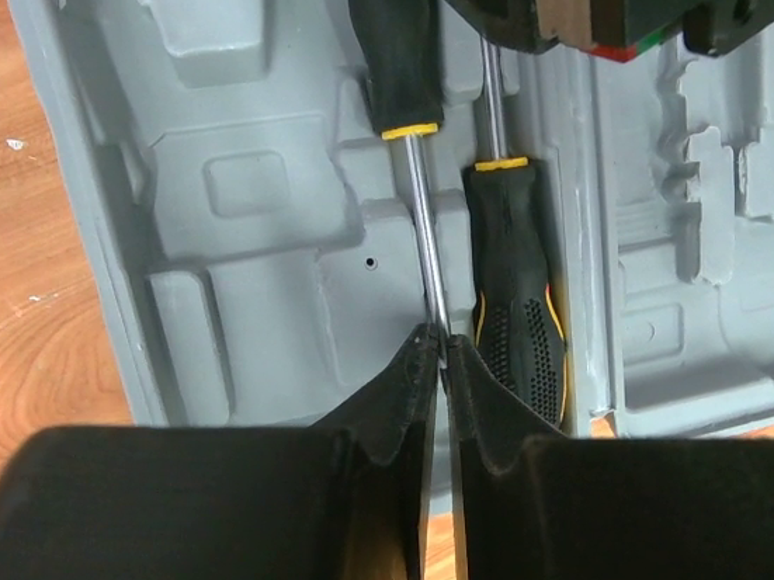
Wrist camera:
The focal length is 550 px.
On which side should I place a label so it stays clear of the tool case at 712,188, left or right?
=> left
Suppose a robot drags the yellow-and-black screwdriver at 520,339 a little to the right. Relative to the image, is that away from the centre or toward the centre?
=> away from the centre
